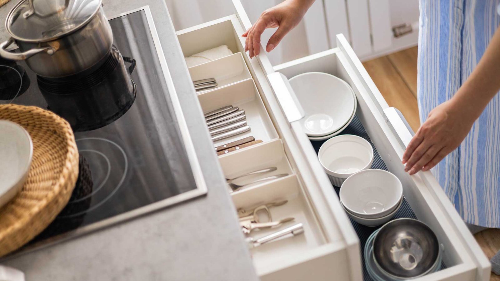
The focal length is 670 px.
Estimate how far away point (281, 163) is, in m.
1.441
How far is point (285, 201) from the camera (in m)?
1.371
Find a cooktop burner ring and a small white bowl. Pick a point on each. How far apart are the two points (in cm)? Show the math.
Cooktop burner ring: at (115, 187), depth ≈ 117.1 cm
Small white bowl: at (371, 193), depth ≈ 152.1 cm
Offset in the image plane ≈ 50.9 cm
Depth offset = 152.1 - 117.1 = 35.0 cm
Total distance = √(offset in the image plane² + depth offset²) = √(50.9² + 35.0²) = 61.8 cm
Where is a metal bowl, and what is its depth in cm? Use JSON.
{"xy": [406, 248], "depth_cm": 138.1}
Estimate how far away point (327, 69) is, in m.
1.791
